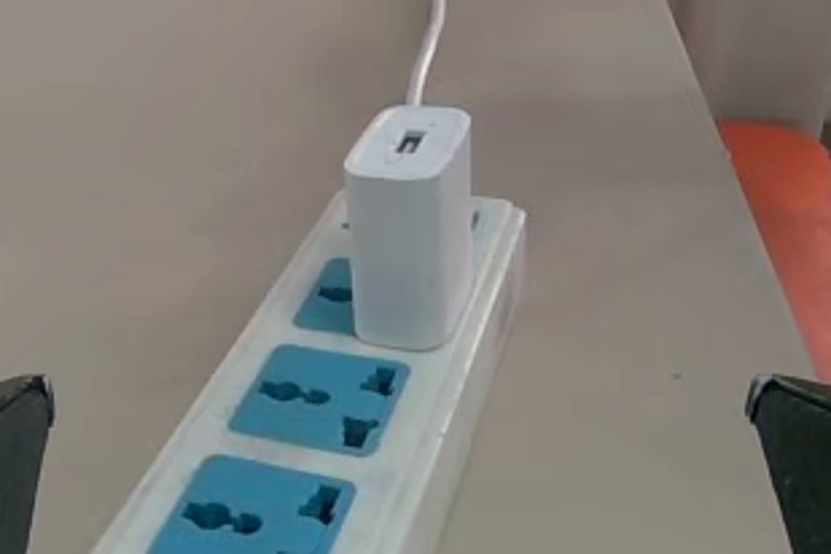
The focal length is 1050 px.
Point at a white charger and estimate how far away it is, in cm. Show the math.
Pixel: (407, 224)
Edges: (406, 105), (413, 347)
Apparent size = √((413 - 406)² + (347 - 105)²) = 242 px
Physical size ≈ 5.8 cm
Depth = focal length × physical size / apparent size = 1050 × 5.8 / 242 = 25.2 cm
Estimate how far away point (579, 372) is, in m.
0.297
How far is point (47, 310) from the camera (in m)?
0.340
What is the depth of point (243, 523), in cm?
21.4
